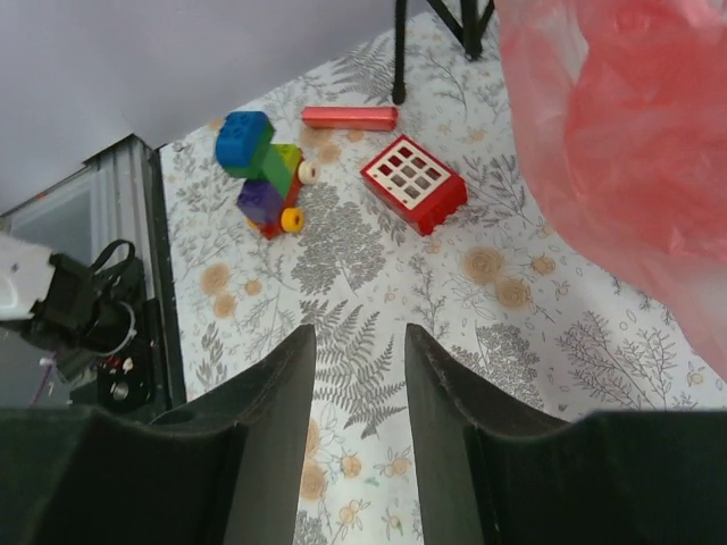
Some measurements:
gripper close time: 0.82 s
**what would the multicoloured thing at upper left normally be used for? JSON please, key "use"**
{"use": "playing, as a toy"}

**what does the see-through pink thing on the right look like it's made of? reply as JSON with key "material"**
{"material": "thin plastic"}

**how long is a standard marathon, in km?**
About 42.2 km

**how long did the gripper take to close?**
The gripper took 0.82 s to close.

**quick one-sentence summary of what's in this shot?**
A dark two-fingered gripper points at a floral-patterned surface holding a red block with a white grid, a red stick, a cluster of colourful blocks and a translucent pink sheet-like item on the right.

**Which is nearer to us in this shot, the surface at (22, 279) or the surface at (334, 143)? Reply in plain English.**
In this photo, of the surface at (22, 279) and the surface at (334, 143), the one closer to the camera is the surface at (22, 279).

